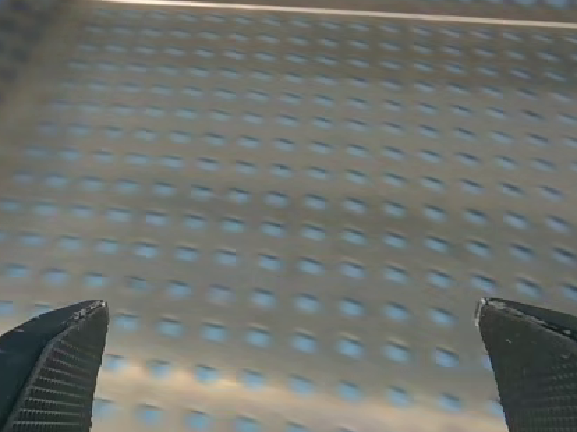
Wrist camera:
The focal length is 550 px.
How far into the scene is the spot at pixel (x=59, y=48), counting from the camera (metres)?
It's 0.297m away.

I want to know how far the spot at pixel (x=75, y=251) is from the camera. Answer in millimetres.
Somewhere near 215mm.

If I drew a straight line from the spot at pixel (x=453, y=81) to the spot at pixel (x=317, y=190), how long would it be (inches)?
4.2in

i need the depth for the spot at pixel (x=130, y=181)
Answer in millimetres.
Somewhere near 241mm.

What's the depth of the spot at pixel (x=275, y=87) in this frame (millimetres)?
288mm, roughly.

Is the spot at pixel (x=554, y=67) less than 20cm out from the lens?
no

